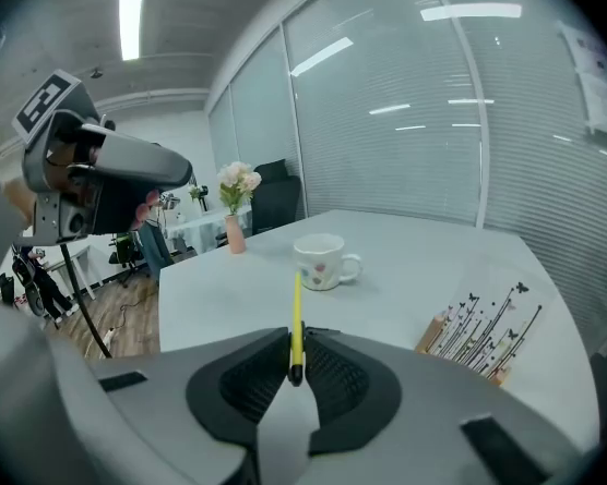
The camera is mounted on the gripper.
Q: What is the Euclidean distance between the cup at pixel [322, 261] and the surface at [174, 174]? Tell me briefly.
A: The straight-line distance between the cup at pixel [322, 261] and the surface at [174, 174] is 24.4 cm.
